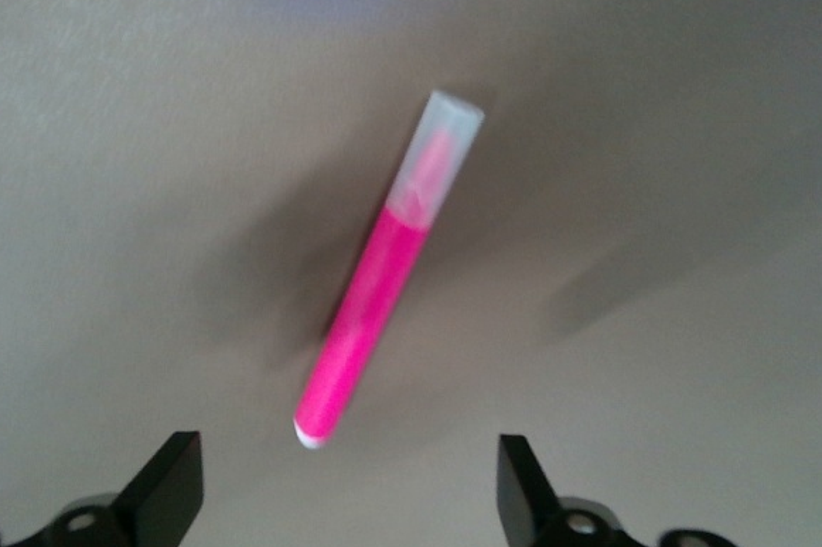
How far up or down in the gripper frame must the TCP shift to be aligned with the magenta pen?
4.5 centimeters up
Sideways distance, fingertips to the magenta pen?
0.6 centimeters to the right
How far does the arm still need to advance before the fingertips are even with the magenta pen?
Roughly 1.7 centimeters
